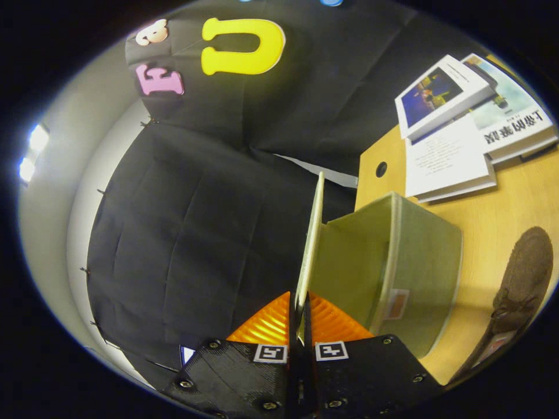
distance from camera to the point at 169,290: 0.776 m
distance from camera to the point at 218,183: 0.959 m
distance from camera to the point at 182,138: 0.979 m
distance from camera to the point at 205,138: 0.987 m
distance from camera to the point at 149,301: 0.737 m
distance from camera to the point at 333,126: 0.668 m
